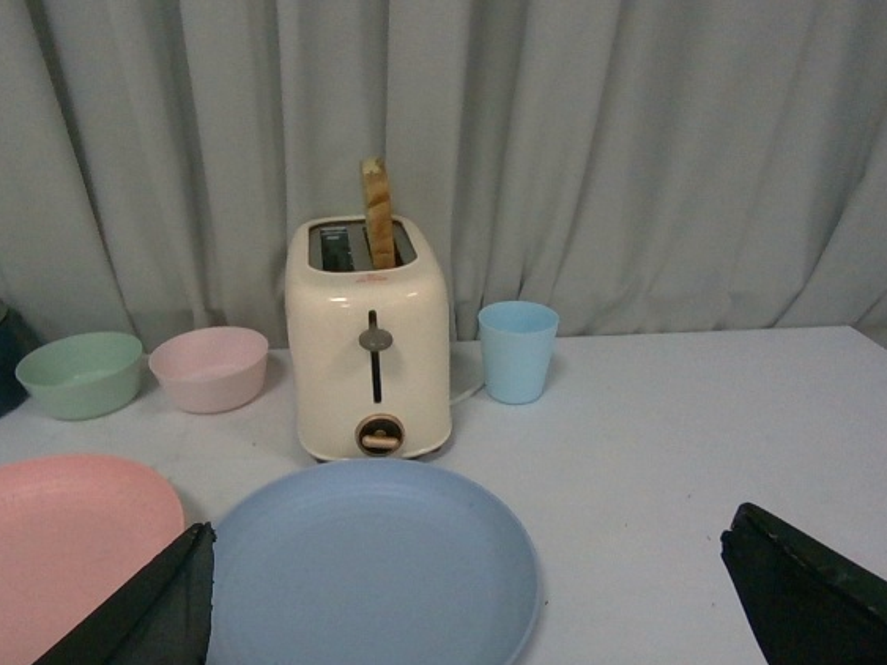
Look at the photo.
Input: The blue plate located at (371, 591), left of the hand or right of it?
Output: left
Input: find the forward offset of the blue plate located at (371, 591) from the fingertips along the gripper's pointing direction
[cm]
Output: 21.5
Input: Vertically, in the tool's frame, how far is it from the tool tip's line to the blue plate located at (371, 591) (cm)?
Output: down: 25.6
